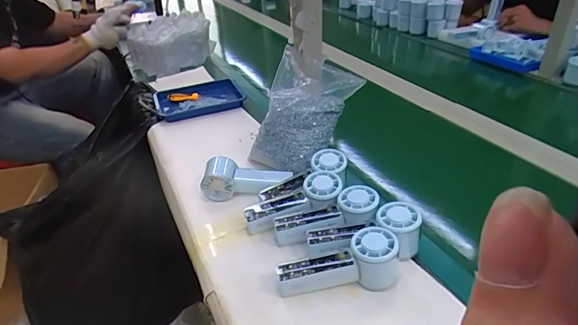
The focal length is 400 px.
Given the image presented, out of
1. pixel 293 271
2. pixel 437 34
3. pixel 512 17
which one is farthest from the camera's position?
pixel 437 34

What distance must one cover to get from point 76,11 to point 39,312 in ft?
2.903

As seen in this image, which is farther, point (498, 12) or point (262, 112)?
point (498, 12)

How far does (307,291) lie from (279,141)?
0.272 metres

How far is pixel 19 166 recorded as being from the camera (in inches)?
53.26

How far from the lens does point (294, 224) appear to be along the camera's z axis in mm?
554

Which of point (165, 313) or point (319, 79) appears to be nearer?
point (319, 79)

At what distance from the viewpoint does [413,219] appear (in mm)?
502

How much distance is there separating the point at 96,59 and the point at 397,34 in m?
1.088

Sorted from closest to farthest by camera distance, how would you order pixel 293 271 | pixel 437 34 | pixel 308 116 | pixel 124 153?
pixel 293 271 → pixel 308 116 → pixel 124 153 → pixel 437 34

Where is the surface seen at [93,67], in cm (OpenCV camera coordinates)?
(-71.9, -34.8, 146.5)

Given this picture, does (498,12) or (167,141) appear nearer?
(167,141)

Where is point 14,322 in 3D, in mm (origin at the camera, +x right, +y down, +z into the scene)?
(-840, 490, 1217)

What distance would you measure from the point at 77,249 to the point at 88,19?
0.747m

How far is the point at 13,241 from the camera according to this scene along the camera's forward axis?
3.313 ft

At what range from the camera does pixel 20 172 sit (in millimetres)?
1363

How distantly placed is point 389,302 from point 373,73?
76.1 cm

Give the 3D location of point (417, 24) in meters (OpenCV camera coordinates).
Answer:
(0.424, -0.454, 1.311)

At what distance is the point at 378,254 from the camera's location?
0.463 metres

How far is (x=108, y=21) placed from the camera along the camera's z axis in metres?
1.180

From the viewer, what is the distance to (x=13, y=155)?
4.269 ft

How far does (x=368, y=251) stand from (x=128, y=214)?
2.317ft

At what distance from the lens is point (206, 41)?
1.184m
